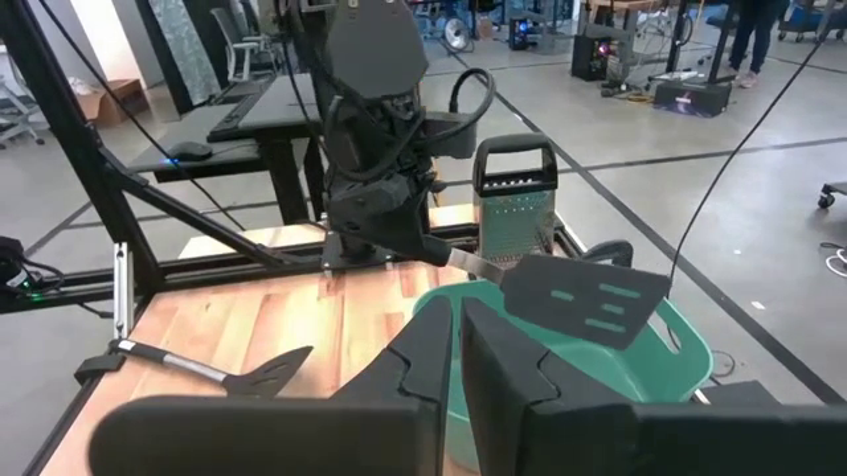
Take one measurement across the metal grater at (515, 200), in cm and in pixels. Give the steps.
True span ≈ 11.4 cm
Opposite edges: (474, 200), (553, 200)
Span in the image = 553 − 474 = 79 px
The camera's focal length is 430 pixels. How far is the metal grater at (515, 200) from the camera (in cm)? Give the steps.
Depth = focal length × true span / span in the image = 430 × 11.4 / 79 = 62.1 cm
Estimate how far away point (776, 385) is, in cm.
146.3
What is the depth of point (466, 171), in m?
3.220
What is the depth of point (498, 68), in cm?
594.5
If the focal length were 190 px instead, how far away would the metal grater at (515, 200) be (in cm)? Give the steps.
Depth = focal length × true span / span in the image = 190 × 11.4 / 79 = 27.4 cm
